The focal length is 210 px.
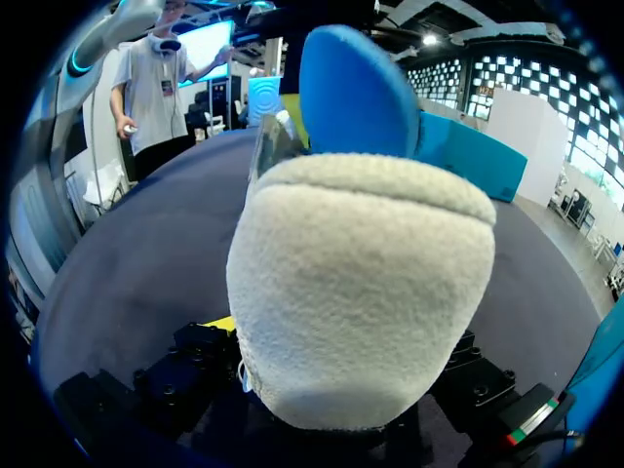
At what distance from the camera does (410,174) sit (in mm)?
39

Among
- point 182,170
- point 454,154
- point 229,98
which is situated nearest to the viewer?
point 454,154

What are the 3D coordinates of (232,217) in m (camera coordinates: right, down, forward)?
(-0.107, -0.025, 0.218)

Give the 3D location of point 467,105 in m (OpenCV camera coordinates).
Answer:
(4.198, -3.965, 4.009)

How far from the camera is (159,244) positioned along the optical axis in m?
0.172

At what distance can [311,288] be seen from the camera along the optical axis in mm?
43

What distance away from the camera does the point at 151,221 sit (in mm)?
202

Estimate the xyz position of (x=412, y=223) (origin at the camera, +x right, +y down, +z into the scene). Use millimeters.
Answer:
(18, -3, 39)

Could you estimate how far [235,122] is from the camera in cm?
361.8

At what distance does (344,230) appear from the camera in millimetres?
40

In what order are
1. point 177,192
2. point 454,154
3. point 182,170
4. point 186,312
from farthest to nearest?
1. point 182,170
2. point 454,154
3. point 177,192
4. point 186,312

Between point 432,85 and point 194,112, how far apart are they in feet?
21.324

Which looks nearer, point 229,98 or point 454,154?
point 454,154

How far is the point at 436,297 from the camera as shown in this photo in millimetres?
40

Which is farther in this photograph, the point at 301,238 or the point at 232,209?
the point at 232,209

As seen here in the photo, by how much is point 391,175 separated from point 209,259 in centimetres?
17.6

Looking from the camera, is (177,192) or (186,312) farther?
(177,192)

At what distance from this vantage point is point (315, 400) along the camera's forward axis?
0.160 ft

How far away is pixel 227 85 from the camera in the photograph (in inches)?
123.07

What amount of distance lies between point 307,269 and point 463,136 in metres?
0.411

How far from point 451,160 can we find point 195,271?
0.436 meters

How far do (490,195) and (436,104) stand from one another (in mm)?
6581

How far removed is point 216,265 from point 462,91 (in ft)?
23.351
